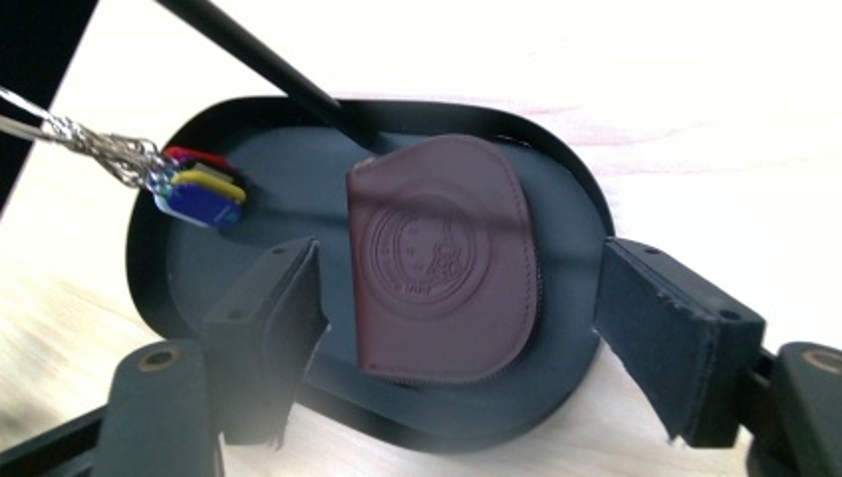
Input: If the pouch slid into the tags at x=197, y=195, which way would the tags at x=197, y=195 get knocked from the camera's view, left or right?
1. left 2. right
Output: 1. left
Input: Imagine a barrier running down the left edge of the frame. Which would be nearer to it sideways, the pouch or the tags at x=197, y=195?
1. the tags 2. the pouch
Output: 1. the tags
Input: If the tray at x=179, y=289 were pushed sideways toward the image's middle, would it go left or right?
1. left 2. right
Output: 2. right
